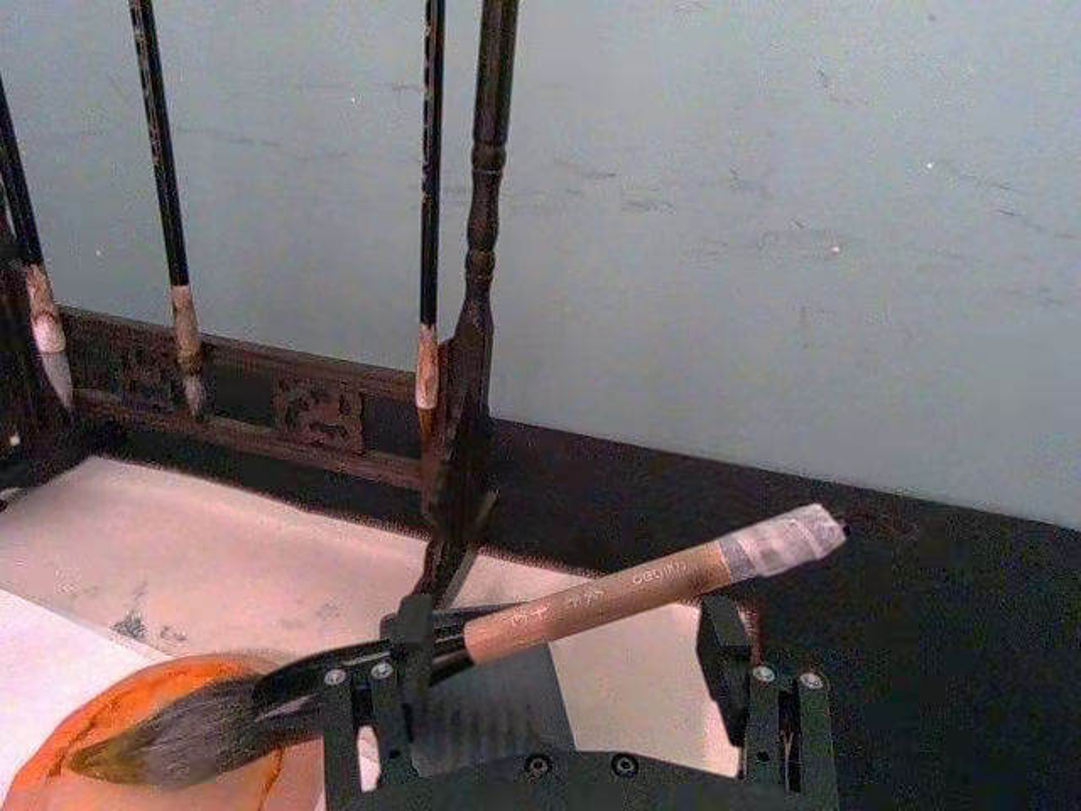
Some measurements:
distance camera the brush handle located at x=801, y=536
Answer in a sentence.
In this image, the depth of the brush handle located at x=801, y=536 is roughly 18.4 centimetres.
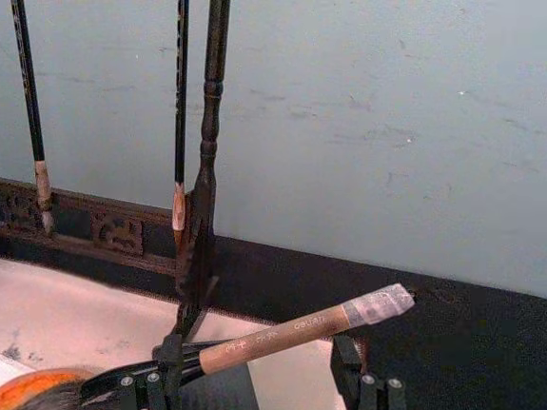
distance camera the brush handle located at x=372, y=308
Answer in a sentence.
In this image, the depth of the brush handle located at x=372, y=308 is roughly 18.5 centimetres.
